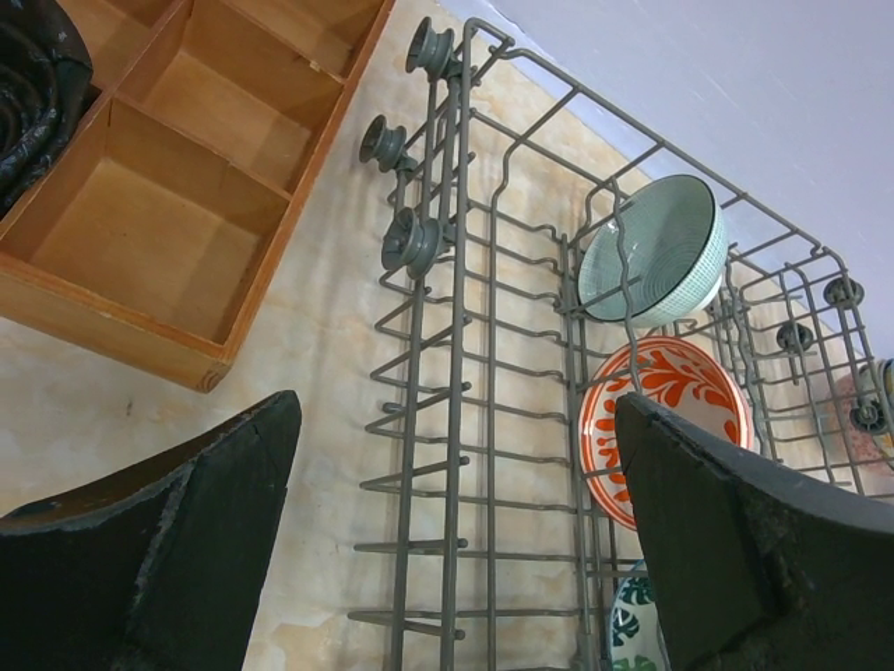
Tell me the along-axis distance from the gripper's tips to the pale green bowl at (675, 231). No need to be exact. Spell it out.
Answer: Twenty-three centimetres.
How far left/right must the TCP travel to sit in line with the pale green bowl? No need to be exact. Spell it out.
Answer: Right: sixteen centimetres.
